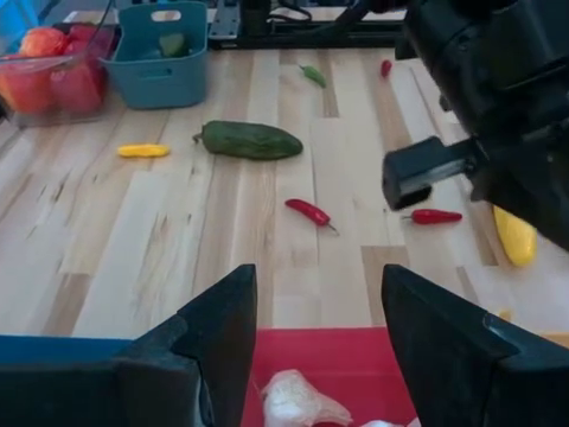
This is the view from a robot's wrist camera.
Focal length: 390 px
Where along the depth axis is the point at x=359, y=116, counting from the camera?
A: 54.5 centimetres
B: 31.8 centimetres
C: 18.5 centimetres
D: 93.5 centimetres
A
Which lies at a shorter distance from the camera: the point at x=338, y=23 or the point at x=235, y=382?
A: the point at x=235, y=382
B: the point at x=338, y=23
A
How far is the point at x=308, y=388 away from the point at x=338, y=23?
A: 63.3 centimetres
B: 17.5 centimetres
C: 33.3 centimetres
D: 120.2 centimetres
A
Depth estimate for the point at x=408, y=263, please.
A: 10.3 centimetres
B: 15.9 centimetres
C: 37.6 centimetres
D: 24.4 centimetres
C
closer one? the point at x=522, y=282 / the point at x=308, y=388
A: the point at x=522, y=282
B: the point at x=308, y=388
B
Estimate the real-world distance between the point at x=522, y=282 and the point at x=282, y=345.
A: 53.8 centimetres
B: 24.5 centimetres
B
